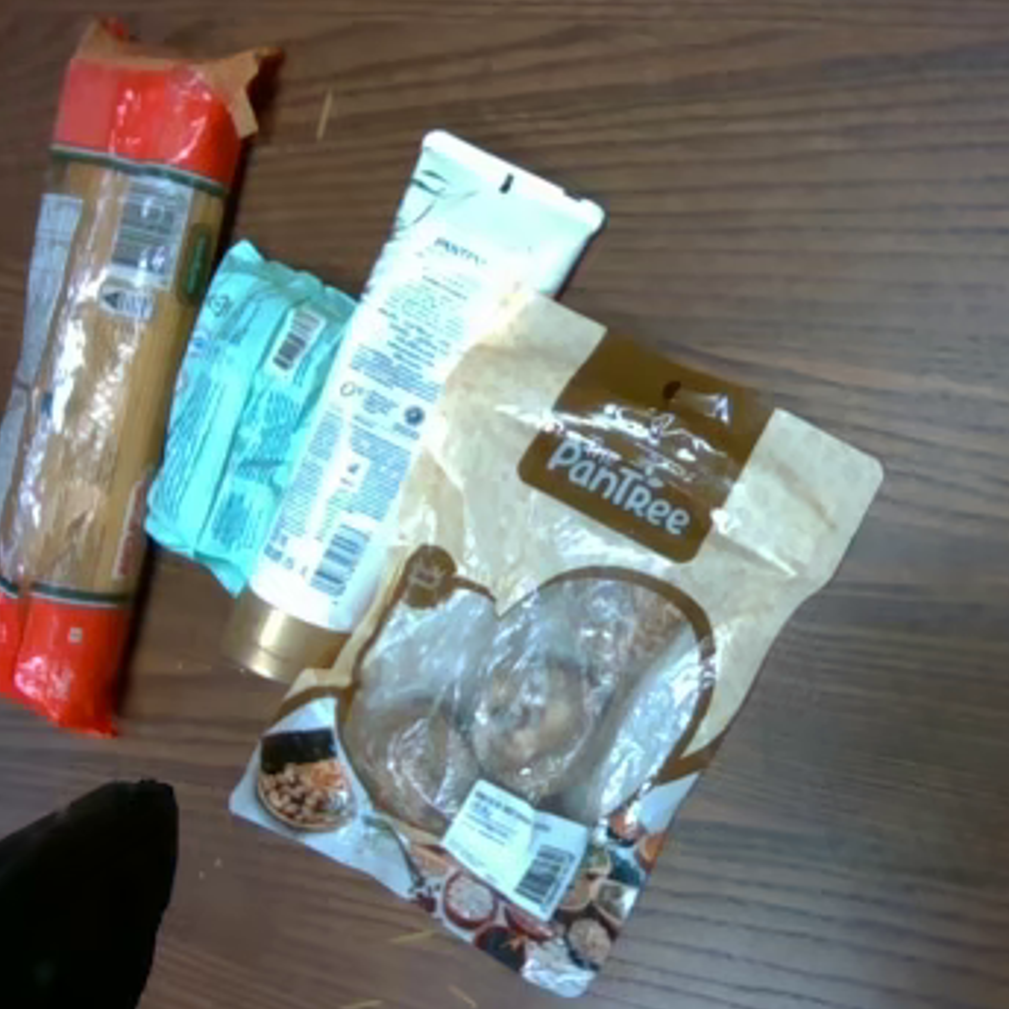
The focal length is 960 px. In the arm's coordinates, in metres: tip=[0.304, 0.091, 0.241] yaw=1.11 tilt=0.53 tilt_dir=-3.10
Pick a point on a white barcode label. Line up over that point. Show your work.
White barcode label: pixel (520, 846)
Spot straight below the gripper: (821, 610)
Offset right in the image: about -0.104 m
Offset up in the image: about -0.085 m
Image right, in the arm's axes = (cos(yaw), sin(yaw)) = (cos(1.11), sin(1.11)) = (0.445, 0.896)
Image up, in the arm's axes = (-sin(yaw), cos(yaw)) = (-0.896, 0.445)
Move = offset right * image right + offset up * image up = -0.104 * (0.445, 0.896) + (-0.085) * (-0.896, 0.445) = (0.030, -0.131) m
Target = tip + move = (0.304, 0.091) + (0.030, -0.131) = (0.334, -0.040) m
Distance to move = sqrt(0.030^2 + (-0.131)^2) = 0.134 m
Lined up before the move (within 0.02 m)? 0.134 >= 0.02, so no
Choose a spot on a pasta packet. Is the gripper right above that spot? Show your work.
Pasta packet: pixel (629, 508)
Spot straight below the gripper: (821, 610)
Offset right in the image: about -0.065 m
Offset up in the image: about 0.036 m
Image right, in the arm's axes = (cos(yaw), sin(yaw)) = (cos(1.11), sin(1.11)) = (0.445, 0.896)
Image up, in the arm's axes = (-sin(yaw), cos(yaw)) = (-0.896, 0.445)
Move = offset right * image right + offset up * image up = -0.065 * (0.445, 0.896) + 0.036 * (-0.896, 0.445) = (-0.061, -0.042) m
Target = tip + move = (0.304, 0.091) + (-0.061, -0.042) = (0.243, 0.049) m
Distance to move = sqrt((-0.061)^2 + (-0.042)^2) = 0.074 m
Lined up (within 0.02 m)? 0.074 >= 0.02, so no
